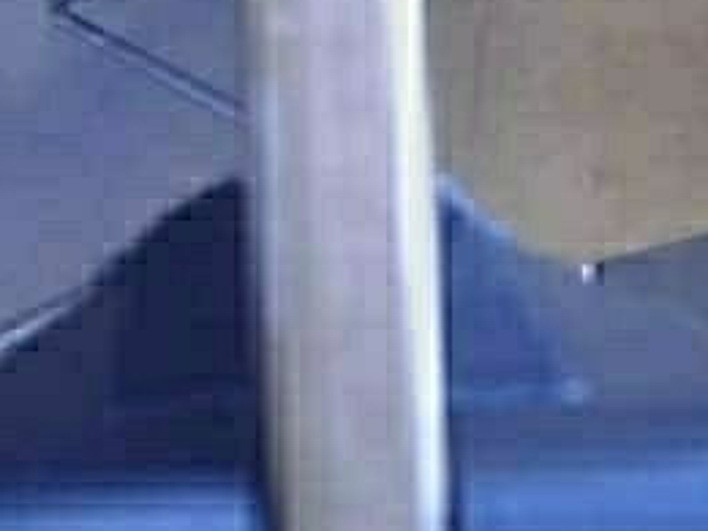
> what is distance of pixel (200,121) to the camera
[millimeters]
983 millimetres from the camera.
> From the camera, how far is pixel (50,88) (millimeters)?
About 946 millimetres.
> Say whether pixel (102,34) is located less than 400 millimetres from the camera that shot this. Yes or no?
no
> please estimate depth for pixel (156,129)
[millimeters]
The depth is 980 millimetres.
> How far away does pixel (164,9) sit from the point where this was shot (millimeters)?
Its depth is about 942 millimetres.
> Along the viewing direction, how far away is pixel (93,110) (millimeters)?
Close to 961 millimetres.
